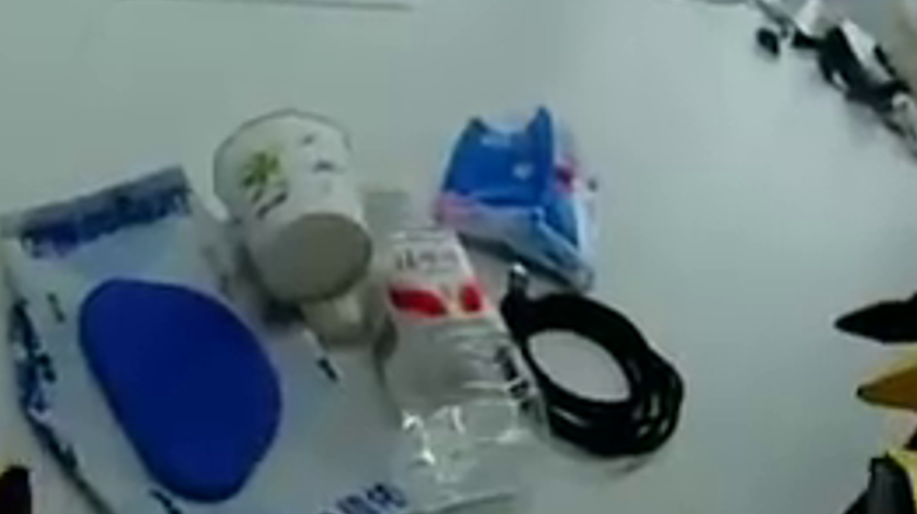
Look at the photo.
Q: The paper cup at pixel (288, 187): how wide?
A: About 5.8 cm
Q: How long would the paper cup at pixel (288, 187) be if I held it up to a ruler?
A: About 9.6 cm
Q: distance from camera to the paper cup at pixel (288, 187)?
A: About 33.1 cm
